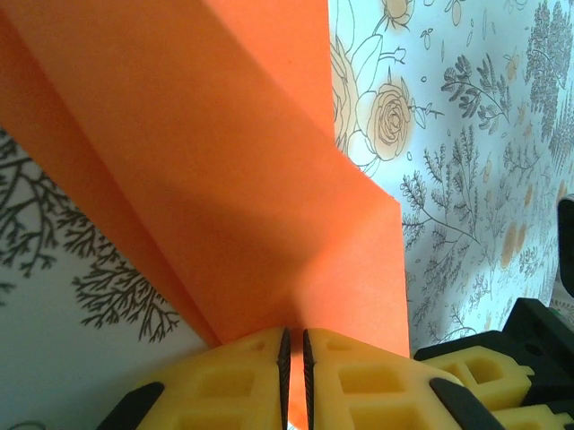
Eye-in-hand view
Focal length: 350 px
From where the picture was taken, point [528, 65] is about 23.3 centimeters away.
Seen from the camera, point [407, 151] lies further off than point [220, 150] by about 6.3 centimeters.
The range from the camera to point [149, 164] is 6.4 centimeters.
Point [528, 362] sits 12.8 centimeters from the camera.
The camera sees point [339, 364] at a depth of 7.0 centimeters.
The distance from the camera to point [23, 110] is 5.1 centimeters.
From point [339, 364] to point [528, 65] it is 25.7 centimeters.
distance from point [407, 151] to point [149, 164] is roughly 10.2 centimeters
